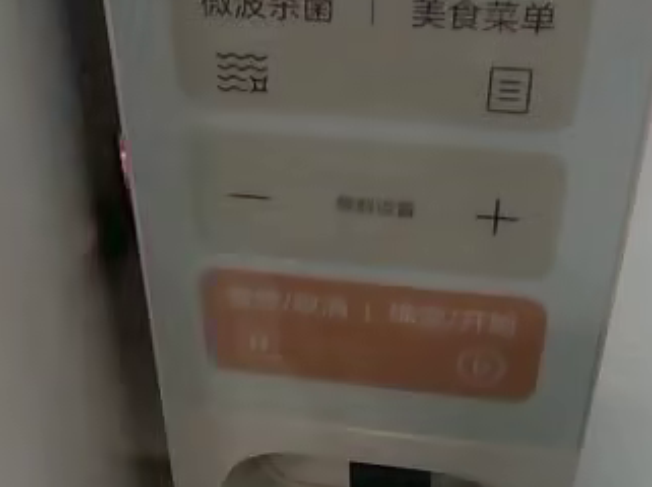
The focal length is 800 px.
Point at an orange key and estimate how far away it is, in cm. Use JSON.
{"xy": [372, 335], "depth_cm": 13.6}
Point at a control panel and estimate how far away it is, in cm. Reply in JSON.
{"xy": [368, 74], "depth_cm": 11.3}
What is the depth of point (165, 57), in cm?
11.7
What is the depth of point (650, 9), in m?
0.103
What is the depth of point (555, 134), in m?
0.113
